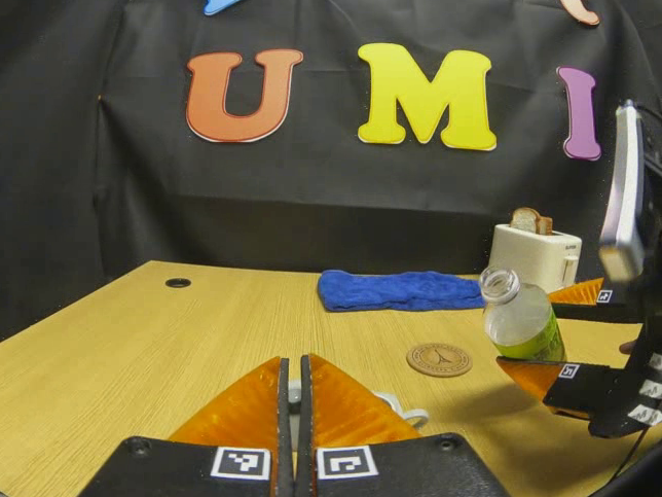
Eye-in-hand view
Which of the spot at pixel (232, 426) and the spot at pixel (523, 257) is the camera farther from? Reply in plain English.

Of the pair the spot at pixel (232, 426) and the spot at pixel (523, 257), the one farther out is the spot at pixel (523, 257).

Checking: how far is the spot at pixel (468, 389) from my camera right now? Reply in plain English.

Relative to the camera, the spot at pixel (468, 389) sits at a depth of 0.329 m.

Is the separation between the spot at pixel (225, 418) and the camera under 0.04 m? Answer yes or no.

no

